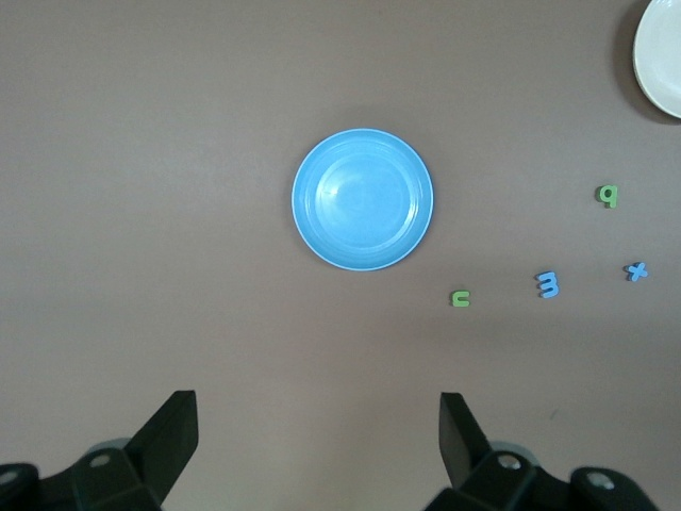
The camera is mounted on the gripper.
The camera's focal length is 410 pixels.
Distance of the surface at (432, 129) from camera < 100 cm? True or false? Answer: true
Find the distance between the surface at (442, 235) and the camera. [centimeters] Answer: roughly 61.2 cm
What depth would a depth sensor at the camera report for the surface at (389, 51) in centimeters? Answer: roughly 58.2 cm
